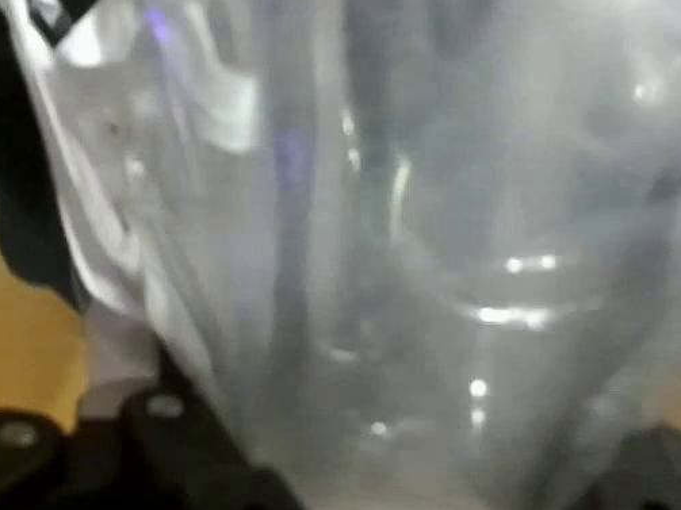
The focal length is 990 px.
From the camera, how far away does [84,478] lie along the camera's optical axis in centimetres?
11.5

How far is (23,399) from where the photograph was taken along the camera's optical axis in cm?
69.9

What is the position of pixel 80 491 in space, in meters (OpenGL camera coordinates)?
(-0.030, -0.028, -0.112)

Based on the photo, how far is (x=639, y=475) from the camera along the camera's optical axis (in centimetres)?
11.3

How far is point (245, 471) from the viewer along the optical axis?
10.4cm

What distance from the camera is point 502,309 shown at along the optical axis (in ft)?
0.54

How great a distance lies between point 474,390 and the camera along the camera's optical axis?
158 millimetres

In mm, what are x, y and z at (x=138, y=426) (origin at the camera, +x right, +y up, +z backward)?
(-25, -21, -119)

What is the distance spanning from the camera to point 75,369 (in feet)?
2.28

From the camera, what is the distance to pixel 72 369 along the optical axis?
0.69 metres

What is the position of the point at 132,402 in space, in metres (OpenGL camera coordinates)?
(-0.027, -0.019, -0.125)

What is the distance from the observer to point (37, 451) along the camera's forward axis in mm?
110
